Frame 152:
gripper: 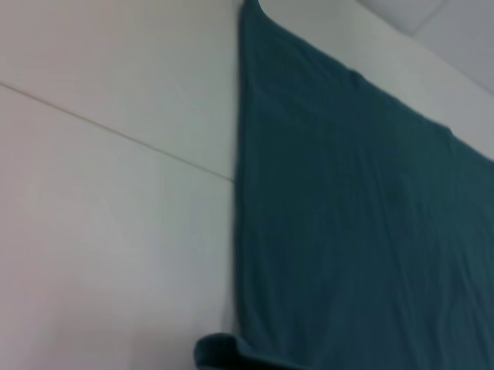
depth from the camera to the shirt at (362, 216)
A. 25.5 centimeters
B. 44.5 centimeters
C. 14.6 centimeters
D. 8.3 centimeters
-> B
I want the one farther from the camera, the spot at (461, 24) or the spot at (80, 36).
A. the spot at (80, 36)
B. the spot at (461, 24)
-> B
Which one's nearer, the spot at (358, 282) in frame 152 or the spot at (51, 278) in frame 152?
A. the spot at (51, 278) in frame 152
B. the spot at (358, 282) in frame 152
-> A
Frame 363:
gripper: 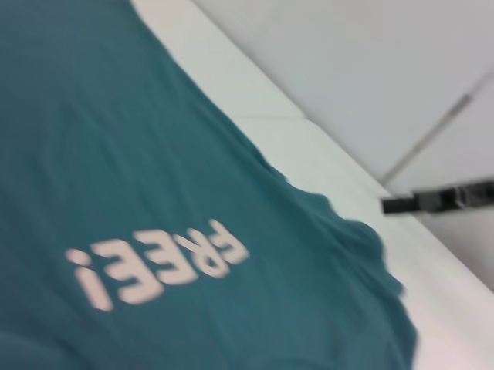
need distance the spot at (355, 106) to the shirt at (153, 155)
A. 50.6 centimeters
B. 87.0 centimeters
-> A
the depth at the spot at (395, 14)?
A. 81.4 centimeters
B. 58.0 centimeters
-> A
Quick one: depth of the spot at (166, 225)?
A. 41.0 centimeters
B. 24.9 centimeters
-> A
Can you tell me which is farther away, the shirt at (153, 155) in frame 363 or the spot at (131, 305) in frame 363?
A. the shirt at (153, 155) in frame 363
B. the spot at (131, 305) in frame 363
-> A
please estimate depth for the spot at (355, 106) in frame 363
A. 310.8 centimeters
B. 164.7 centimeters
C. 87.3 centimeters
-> C
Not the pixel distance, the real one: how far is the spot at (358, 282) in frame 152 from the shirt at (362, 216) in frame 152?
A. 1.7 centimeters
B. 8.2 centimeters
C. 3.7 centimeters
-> B
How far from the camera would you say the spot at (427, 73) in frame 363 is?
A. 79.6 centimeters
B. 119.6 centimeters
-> A
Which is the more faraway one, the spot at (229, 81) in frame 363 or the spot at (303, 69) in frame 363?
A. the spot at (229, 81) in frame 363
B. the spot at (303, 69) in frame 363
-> B
